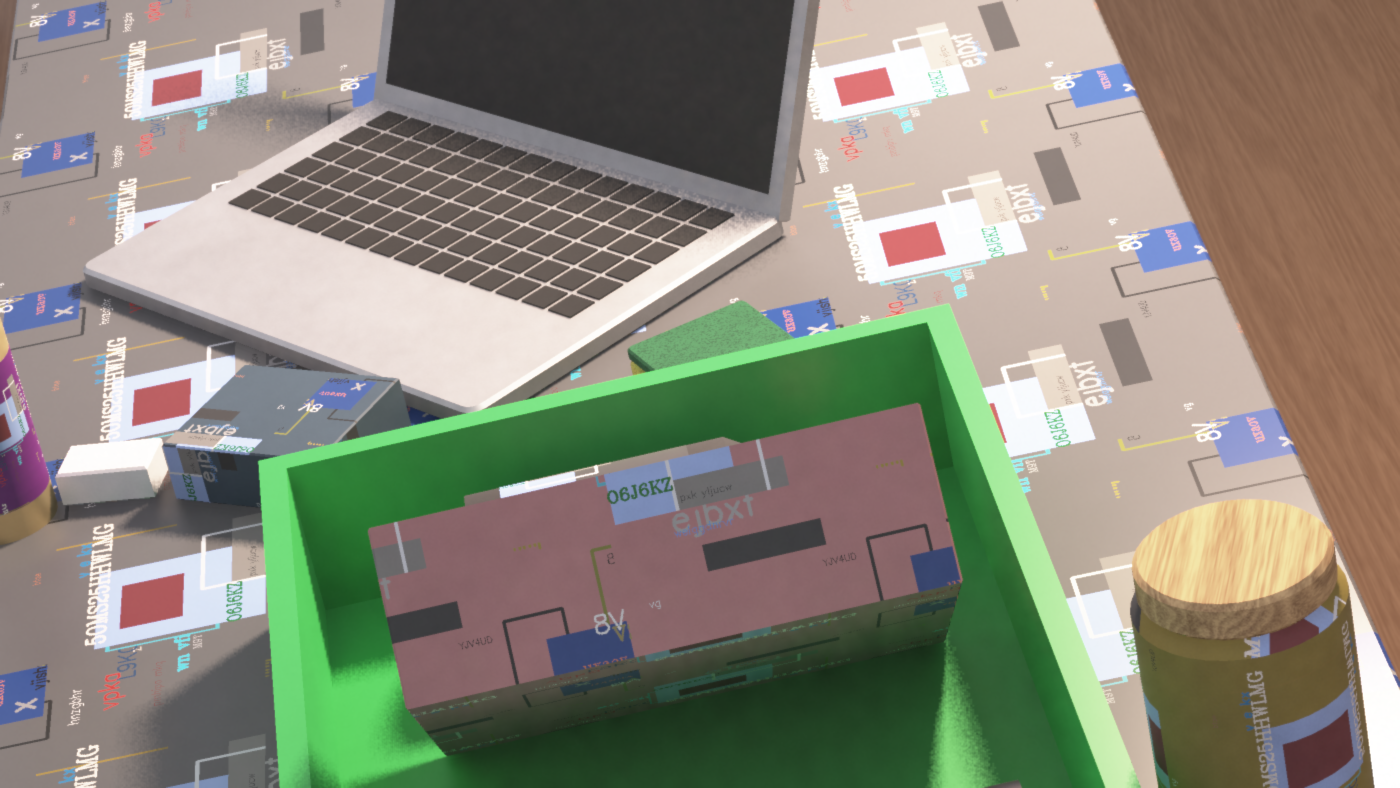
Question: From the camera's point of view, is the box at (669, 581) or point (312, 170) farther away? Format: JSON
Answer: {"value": "point (312, 170)"}

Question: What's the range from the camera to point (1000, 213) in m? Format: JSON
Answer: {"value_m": 1.98}

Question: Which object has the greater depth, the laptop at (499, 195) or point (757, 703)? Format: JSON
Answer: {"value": "laptop at (499, 195)"}

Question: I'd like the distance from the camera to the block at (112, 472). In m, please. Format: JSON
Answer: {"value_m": 1.88}

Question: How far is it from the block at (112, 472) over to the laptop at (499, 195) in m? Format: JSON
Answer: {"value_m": 0.28}

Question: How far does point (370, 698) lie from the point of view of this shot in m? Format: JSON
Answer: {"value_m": 1.70}

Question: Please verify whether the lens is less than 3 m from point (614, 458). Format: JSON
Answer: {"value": true}

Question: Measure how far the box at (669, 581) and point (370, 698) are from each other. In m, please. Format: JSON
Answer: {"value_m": 0.25}

